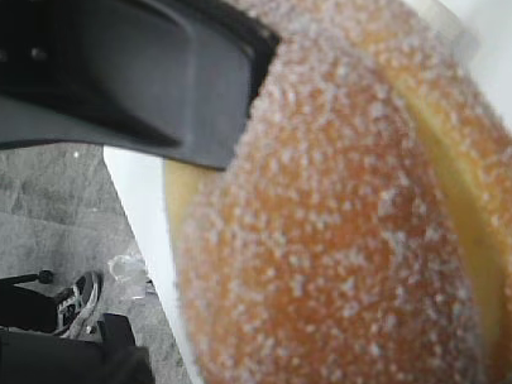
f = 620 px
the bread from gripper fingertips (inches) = 1.7
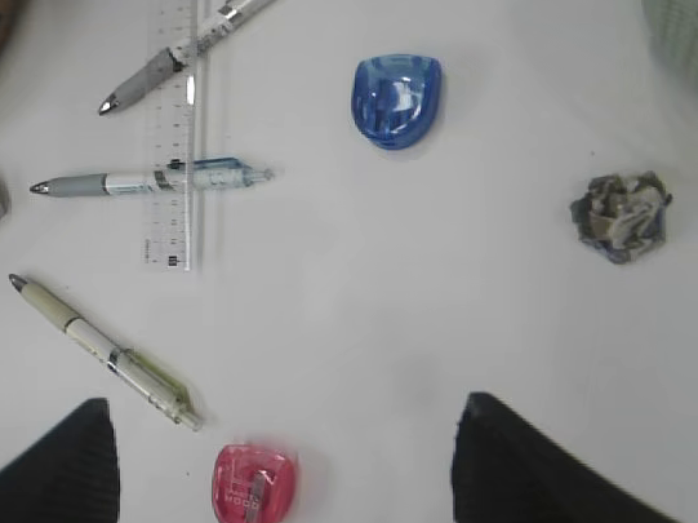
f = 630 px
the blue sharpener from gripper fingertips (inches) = 7.6
